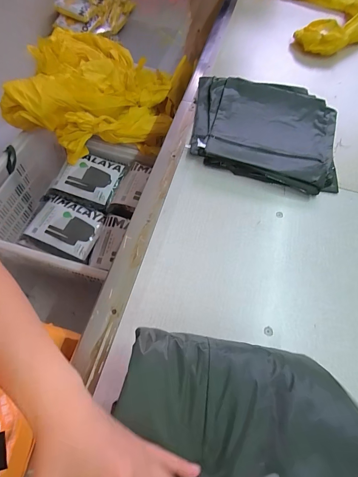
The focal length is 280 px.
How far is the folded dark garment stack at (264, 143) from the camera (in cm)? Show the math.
Endpoints: (191, 136), (334, 136)
True size ≈ 35.2 cm
Apparent size = 334 - 191 = 143 px
Distance from the camera = focal length × true size / apparent size = 280 × 35.2 / 143 = 68.9 cm
